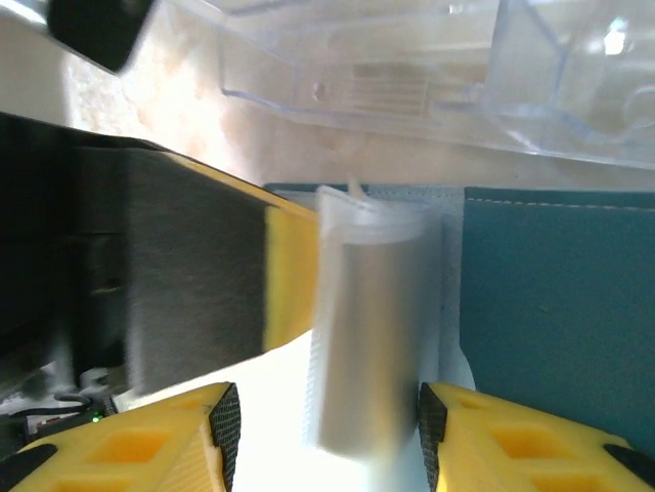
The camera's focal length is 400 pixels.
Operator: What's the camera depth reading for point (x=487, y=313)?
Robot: That's 9.9 cm.
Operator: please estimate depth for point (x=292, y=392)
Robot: It's roughly 18.1 cm from the lens.
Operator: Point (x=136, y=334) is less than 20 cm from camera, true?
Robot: Yes.
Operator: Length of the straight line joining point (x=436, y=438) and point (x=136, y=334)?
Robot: approx 7.1 cm
